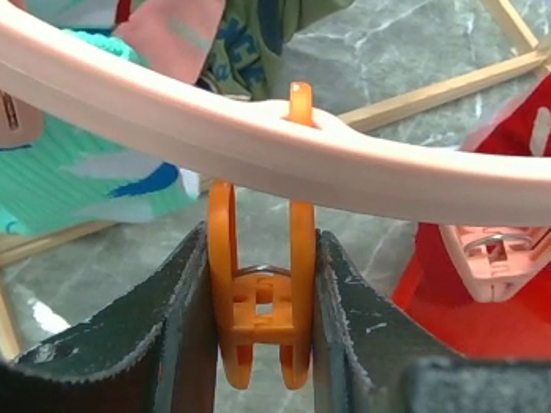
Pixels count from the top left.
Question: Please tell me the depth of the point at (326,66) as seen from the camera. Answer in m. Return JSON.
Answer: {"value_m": 0.635}

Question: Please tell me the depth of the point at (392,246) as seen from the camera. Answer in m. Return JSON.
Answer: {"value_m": 0.572}

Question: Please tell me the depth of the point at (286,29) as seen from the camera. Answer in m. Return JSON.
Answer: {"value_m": 0.496}

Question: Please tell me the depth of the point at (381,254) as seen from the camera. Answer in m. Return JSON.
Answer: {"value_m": 0.567}

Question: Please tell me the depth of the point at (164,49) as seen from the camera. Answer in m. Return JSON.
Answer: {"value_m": 0.506}

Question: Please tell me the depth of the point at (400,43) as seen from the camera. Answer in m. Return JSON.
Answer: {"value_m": 0.665}

